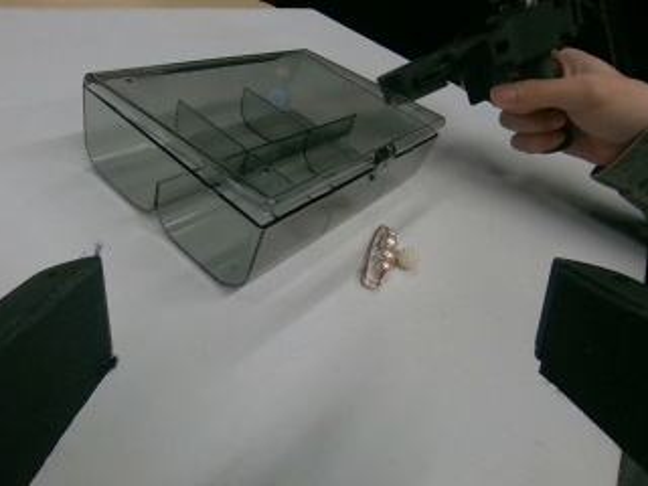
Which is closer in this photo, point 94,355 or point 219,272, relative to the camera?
point 94,355

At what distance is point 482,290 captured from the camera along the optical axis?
0.268 m

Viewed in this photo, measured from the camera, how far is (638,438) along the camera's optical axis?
0.229 ft

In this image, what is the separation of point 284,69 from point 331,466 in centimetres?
26.9

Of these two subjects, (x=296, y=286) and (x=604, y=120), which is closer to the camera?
(x=296, y=286)

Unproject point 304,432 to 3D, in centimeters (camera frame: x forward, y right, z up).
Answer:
(16.3, -0.8, -7.1)

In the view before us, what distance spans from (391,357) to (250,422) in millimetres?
75

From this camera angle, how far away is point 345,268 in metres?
0.240

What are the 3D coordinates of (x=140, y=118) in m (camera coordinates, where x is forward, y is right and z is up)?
(0.191, -0.083, 0.056)

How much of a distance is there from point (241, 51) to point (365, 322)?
0.326 meters

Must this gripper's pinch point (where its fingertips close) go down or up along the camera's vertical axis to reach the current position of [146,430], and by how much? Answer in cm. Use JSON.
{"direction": "down", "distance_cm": 5.6}

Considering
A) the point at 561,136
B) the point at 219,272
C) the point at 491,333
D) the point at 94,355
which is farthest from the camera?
the point at 561,136

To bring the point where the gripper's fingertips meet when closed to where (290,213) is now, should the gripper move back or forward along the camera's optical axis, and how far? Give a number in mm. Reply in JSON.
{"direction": "forward", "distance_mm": 67}

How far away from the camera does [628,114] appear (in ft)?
1.065

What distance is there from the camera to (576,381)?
3.06 inches

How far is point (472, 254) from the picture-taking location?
29.3 cm

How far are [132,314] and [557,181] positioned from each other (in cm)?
41.1

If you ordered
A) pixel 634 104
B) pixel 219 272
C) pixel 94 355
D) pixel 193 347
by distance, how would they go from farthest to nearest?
pixel 634 104
pixel 219 272
pixel 193 347
pixel 94 355

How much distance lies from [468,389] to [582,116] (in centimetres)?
23.1

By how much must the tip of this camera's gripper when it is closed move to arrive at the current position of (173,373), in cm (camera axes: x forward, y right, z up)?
(4.8, -5.6, -4.2)

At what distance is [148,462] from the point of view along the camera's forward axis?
136 mm

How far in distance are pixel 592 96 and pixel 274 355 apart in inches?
11.28

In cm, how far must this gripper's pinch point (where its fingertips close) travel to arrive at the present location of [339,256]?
13.2

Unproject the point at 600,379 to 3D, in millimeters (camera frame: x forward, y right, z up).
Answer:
(74, 44, -22)

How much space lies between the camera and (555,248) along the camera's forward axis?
337 mm

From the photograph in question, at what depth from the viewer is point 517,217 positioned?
353mm
